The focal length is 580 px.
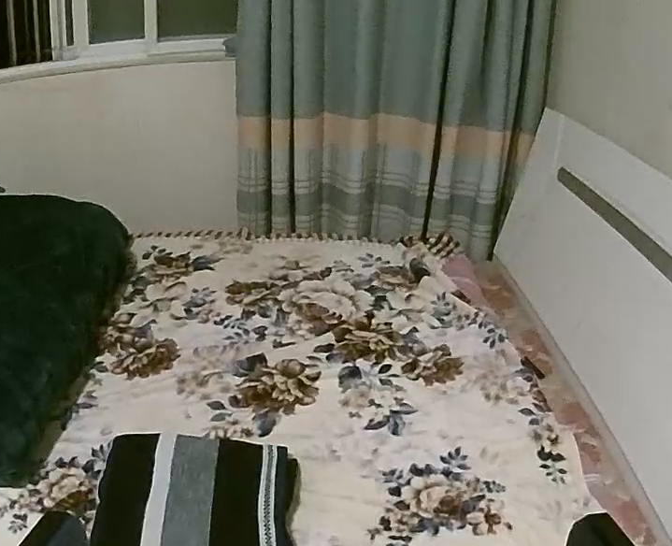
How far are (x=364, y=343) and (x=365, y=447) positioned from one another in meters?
0.340

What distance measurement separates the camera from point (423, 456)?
39.74 inches

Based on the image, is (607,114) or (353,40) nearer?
(607,114)

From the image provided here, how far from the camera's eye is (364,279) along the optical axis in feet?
5.318

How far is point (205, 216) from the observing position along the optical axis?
1964mm

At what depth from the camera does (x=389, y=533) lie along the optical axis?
0.848 meters

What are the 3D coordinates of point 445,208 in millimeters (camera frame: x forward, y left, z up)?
(1869, -357, 214)

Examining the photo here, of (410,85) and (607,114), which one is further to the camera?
(410,85)

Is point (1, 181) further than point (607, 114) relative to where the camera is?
Yes

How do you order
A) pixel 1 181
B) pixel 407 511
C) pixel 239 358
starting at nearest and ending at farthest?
1. pixel 407 511
2. pixel 239 358
3. pixel 1 181

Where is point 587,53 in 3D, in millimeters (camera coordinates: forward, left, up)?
(1218, -591, 539)

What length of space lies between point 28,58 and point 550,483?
2159 mm

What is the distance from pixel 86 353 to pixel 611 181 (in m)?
1.181

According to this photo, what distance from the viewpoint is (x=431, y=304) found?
1.512 meters

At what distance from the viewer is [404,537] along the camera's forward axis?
2.762ft

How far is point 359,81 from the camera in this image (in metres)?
1.671

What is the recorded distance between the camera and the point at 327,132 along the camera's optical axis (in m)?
1.788

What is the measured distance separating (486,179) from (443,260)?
11.33 inches

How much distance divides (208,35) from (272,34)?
1.119 feet

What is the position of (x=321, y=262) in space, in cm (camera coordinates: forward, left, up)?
(168.5, 4.1, 3.2)

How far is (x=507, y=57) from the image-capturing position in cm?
155.1

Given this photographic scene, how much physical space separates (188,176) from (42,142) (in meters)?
0.545

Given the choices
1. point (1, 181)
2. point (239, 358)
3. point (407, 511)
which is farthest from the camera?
point (1, 181)
